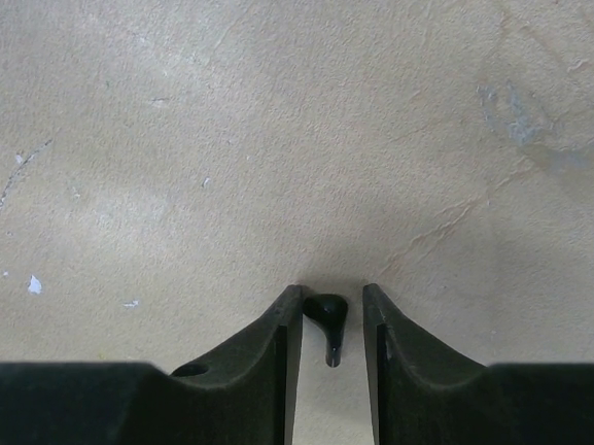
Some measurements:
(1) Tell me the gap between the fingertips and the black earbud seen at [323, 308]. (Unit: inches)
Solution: Estimated at 0.3 inches.
